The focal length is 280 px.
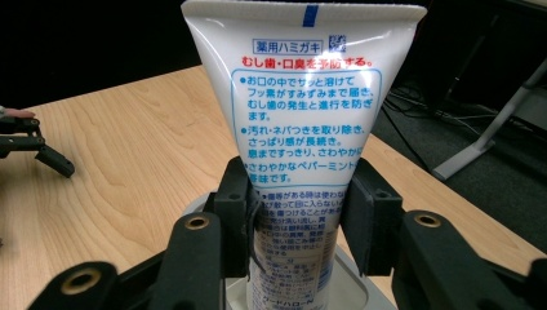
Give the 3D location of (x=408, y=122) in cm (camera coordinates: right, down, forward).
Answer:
(80.4, -19.9, 164.9)

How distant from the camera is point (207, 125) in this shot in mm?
422

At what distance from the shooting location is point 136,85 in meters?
0.48

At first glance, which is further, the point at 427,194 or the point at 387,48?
the point at 427,194

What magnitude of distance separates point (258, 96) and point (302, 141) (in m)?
0.02

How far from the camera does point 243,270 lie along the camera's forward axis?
0.252ft

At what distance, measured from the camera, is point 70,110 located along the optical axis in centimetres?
42.2

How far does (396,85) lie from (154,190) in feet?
6.45

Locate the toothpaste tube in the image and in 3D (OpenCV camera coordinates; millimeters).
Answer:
(303, 122), at (8, -9, 75)

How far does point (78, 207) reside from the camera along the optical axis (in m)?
0.30

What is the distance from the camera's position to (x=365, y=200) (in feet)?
0.24

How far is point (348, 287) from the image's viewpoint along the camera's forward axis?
17.2cm

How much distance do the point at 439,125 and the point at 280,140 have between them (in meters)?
1.86

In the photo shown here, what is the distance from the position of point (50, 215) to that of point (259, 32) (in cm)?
33.9

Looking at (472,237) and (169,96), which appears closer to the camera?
(472,237)

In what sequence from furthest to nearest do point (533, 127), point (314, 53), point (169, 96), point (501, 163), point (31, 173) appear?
point (533, 127)
point (501, 163)
point (169, 96)
point (31, 173)
point (314, 53)

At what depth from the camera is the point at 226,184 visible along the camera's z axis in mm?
80

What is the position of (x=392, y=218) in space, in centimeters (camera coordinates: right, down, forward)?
(3.1, 1.6, 7.3)
